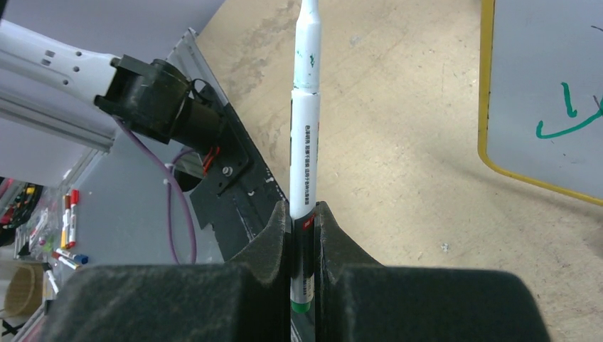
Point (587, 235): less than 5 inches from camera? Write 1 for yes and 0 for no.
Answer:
0
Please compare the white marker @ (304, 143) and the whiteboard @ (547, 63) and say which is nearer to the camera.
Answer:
The white marker.
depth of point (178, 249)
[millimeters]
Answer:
430 millimeters.
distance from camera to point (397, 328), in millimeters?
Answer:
30 millimeters.
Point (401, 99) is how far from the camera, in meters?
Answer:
0.308 meters.
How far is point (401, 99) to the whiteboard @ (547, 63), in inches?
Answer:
6.6 inches.
